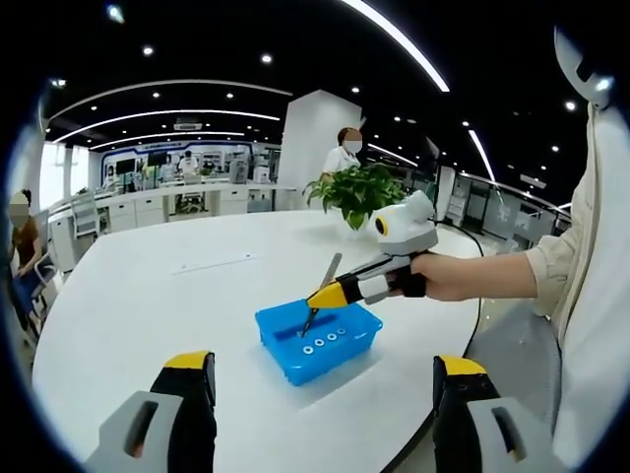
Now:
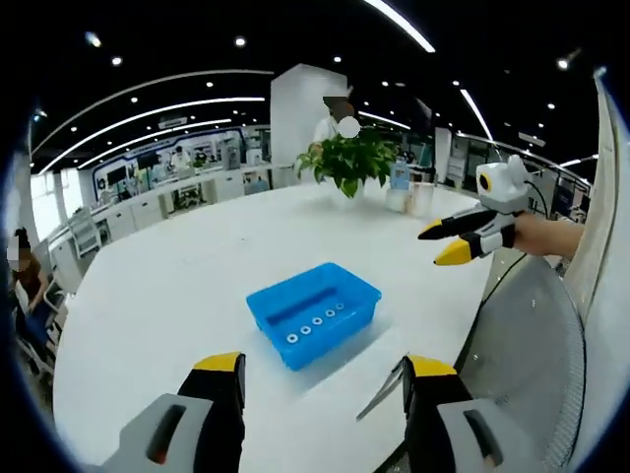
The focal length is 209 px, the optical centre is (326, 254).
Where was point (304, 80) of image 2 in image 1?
[321, 106]
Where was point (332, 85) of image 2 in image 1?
[346, 114]
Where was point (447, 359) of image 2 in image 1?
hidden
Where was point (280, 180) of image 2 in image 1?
[283, 202]
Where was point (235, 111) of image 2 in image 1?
[249, 127]
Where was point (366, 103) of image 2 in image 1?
[376, 136]
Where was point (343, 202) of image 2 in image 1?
[347, 233]
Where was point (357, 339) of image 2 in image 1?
[356, 363]
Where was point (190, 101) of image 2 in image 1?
[208, 109]
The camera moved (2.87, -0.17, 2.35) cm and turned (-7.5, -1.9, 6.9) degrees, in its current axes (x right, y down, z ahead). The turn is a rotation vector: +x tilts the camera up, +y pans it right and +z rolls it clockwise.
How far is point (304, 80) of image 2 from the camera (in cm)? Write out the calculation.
In image 1: (321, 106)
Lens distortion: too large to triangulate
Depth ≈ 209.8 cm
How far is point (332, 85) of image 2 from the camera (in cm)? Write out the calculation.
In image 1: (346, 114)
Lens distortion: too large to triangulate
Depth ≈ 235.0 cm
